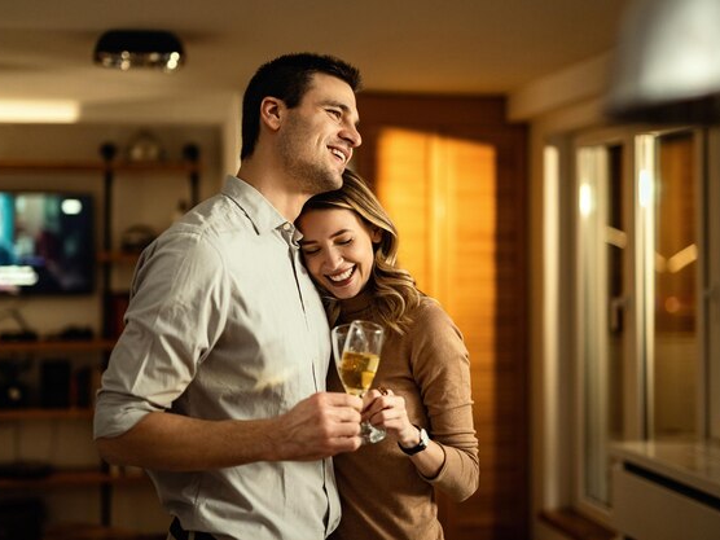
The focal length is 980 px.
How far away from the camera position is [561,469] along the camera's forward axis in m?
5.54

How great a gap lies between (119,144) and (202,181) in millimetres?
578

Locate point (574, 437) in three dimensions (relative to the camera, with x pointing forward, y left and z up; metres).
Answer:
(5.49, -1.20, -0.93)

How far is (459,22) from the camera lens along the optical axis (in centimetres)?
392

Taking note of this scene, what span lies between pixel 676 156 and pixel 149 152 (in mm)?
3110

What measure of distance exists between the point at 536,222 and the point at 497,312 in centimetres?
58

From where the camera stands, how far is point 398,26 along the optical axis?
13.1ft

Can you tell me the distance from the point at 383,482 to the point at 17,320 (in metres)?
4.73

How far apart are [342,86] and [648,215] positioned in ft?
10.3

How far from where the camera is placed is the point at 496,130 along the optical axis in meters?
5.81

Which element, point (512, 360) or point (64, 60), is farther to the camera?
point (512, 360)

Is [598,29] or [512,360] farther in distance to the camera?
[512,360]

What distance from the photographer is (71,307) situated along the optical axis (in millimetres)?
6308

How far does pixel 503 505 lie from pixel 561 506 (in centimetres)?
38

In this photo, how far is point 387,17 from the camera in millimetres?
3849

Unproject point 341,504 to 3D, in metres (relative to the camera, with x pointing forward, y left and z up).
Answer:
(2.05, 0.04, -0.49)

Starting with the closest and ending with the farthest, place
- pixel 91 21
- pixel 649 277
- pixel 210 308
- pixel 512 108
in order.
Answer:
pixel 210 308 < pixel 91 21 < pixel 649 277 < pixel 512 108

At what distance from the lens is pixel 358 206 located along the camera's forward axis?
2147 mm

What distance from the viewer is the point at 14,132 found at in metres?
6.24

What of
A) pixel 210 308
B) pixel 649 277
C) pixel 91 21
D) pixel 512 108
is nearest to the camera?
pixel 210 308

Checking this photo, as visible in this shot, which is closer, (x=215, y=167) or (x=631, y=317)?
(x=631, y=317)

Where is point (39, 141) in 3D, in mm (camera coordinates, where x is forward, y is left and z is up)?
(6266, 2038, 815)

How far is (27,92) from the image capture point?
546 centimetres
